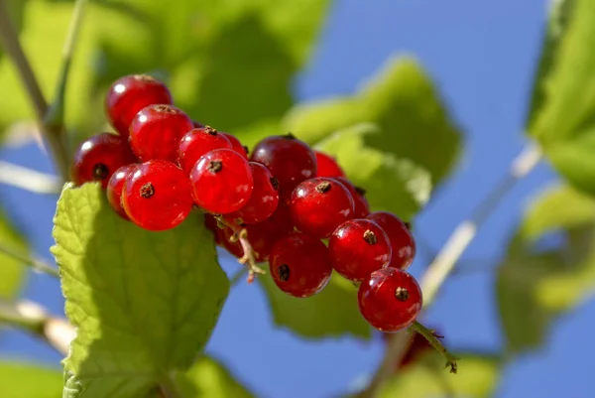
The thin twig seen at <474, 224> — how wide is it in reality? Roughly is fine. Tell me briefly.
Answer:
The thin twig seen at <474, 224>: about 3 mm.
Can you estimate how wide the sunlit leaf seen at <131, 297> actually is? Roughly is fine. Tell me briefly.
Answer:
28 mm, roughly.
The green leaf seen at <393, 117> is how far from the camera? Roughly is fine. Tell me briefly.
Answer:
I'd say 259 mm.
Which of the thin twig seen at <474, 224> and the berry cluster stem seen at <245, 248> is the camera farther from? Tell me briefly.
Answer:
The more distant is the thin twig.
